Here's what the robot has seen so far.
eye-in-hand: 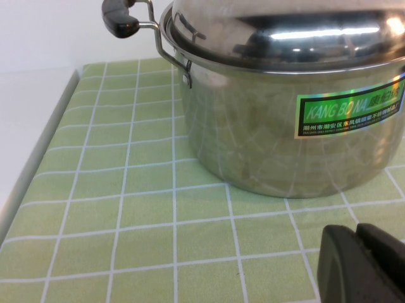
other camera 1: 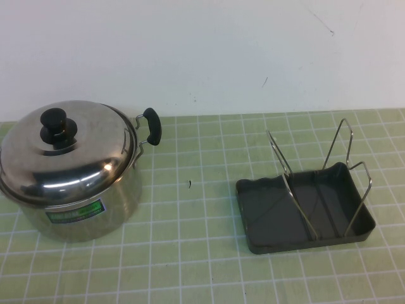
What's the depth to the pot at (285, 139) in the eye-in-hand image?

The pot at (285, 139) in the eye-in-hand image sits about 11.5 inches away.

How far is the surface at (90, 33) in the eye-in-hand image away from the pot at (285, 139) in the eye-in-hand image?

Around 15.2 inches.

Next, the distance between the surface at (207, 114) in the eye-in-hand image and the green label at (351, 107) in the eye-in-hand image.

It comes to 4.4 inches.

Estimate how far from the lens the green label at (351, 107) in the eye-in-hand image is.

Roughly 10.7 inches.

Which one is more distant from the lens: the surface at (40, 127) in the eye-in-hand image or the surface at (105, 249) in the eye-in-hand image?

The surface at (40, 127) in the eye-in-hand image is further away.

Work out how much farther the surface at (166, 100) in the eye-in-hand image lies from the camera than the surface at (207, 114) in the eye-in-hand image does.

Around 7.1 inches, I think.

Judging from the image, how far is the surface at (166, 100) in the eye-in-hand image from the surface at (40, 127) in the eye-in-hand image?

Around 6.2 inches, point to point.

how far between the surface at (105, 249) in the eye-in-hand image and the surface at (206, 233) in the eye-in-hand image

Close to 3.4 inches.

